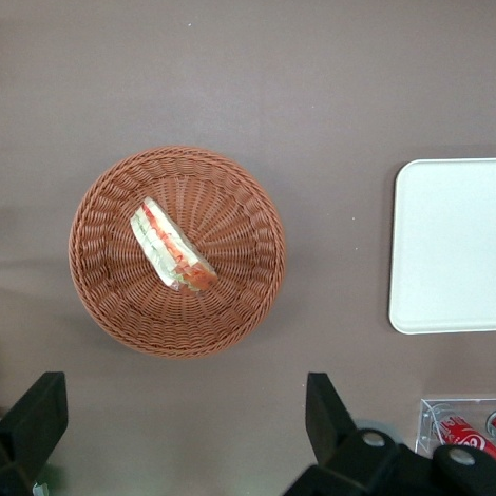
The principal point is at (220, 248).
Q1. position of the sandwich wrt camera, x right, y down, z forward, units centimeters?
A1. (-6.0, -0.2, 50.2)

